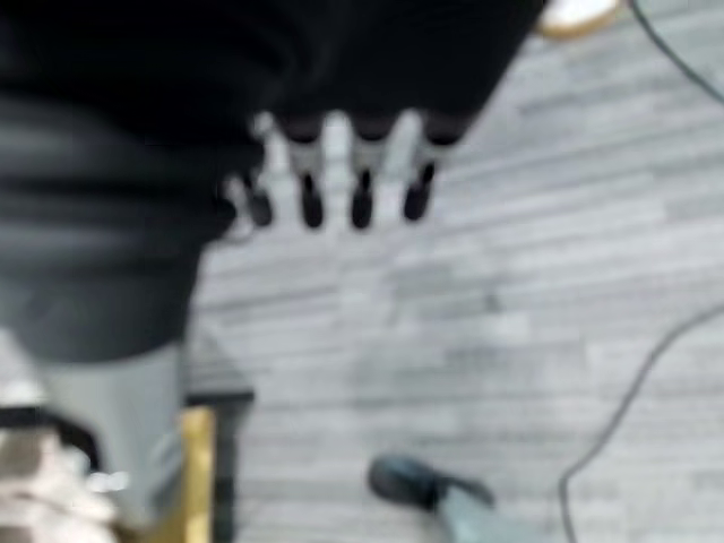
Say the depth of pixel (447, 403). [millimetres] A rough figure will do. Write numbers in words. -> five hundred eighty millimetres
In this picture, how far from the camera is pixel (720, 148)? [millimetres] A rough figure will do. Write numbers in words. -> five hundred forty millimetres
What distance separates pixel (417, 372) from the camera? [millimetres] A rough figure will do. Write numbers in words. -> six hundred three millimetres
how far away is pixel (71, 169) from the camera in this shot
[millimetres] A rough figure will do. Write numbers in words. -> sixty-seven millimetres
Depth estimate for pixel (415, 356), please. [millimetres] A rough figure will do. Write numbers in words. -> six hundred nine millimetres
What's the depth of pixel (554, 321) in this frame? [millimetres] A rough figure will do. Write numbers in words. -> five hundred sixty millimetres
